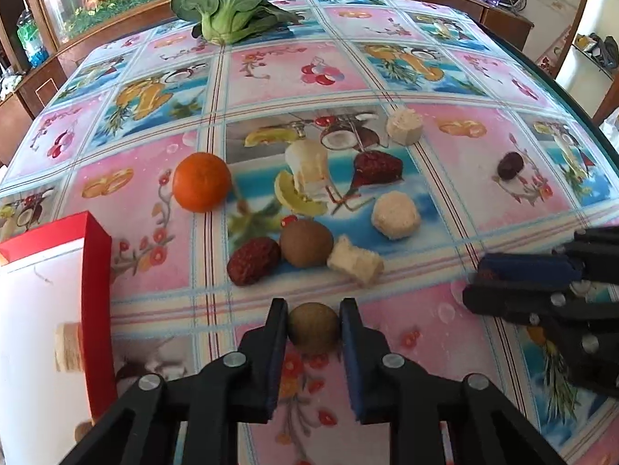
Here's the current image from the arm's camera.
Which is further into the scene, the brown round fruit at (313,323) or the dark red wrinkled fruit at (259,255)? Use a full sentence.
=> Given the brown round fruit at (313,323) and the dark red wrinkled fruit at (259,255), the farther one from the lens is the dark red wrinkled fruit.
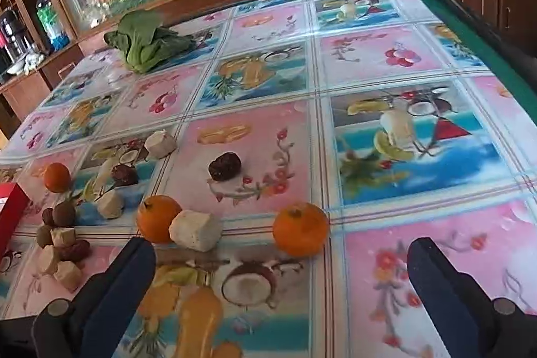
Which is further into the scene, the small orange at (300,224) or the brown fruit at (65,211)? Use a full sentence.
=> Given the small orange at (300,224) and the brown fruit at (65,211), the farther one from the lens is the brown fruit.
